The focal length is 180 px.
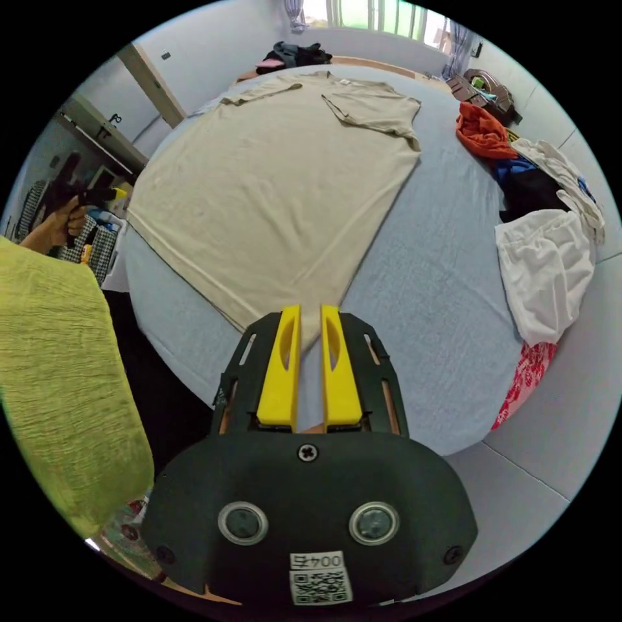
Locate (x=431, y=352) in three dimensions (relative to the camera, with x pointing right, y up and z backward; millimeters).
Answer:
(181, -56, -236)

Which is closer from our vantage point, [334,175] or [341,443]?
[341,443]

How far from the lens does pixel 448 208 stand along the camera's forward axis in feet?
0.822

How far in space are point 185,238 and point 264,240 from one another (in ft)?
0.557

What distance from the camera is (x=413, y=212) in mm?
255

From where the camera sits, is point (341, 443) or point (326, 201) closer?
point (341, 443)

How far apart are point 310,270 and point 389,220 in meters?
0.158

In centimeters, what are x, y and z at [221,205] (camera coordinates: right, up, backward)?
(-17.2, 20.9, -27.8)

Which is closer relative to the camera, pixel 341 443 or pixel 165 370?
pixel 341 443

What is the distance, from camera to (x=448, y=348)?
0.234 metres

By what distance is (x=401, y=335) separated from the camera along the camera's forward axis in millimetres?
242

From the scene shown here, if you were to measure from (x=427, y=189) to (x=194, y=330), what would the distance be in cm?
50.2

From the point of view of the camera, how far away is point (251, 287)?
0.259 m

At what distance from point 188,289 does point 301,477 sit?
32.8 cm

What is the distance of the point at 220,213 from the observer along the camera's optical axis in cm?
27.7

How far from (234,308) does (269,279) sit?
0.068m

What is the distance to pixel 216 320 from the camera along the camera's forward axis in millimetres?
261

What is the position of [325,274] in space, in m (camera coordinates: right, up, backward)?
(0.018, 0.059, -0.253)

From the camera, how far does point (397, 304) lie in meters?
0.245

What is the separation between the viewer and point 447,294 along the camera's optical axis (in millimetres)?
240

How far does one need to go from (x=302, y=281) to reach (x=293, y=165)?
243mm
